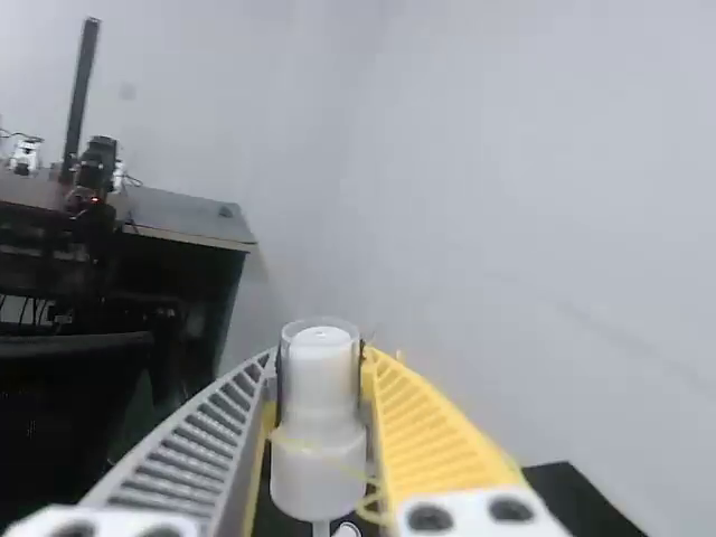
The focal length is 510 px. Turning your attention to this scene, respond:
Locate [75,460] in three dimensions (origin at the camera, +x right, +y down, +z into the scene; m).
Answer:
(-0.288, 0.212, 0.547)

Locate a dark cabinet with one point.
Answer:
(135, 270)

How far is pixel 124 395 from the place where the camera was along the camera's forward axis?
1.745ft

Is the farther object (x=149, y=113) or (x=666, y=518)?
(x=149, y=113)

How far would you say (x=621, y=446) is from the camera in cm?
77.1

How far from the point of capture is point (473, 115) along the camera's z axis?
1.228 metres

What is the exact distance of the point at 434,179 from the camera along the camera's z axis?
1.339m

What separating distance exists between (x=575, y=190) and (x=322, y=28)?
4.228 feet

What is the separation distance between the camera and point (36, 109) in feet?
5.924

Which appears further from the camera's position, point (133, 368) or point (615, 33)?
point (615, 33)

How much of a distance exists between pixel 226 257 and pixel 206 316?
0.859 ft

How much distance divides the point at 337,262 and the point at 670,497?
1.241m

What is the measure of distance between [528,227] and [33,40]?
174.1cm

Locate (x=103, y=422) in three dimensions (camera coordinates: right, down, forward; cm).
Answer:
(-25.3, 16.8, 53.7)

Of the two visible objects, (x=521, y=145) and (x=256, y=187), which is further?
(x=256, y=187)

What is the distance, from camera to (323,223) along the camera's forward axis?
194.6cm

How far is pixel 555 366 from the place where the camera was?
90.4 centimetres

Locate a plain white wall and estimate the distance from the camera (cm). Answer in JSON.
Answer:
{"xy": [537, 201], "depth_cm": 100.4}

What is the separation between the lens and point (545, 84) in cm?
103.5
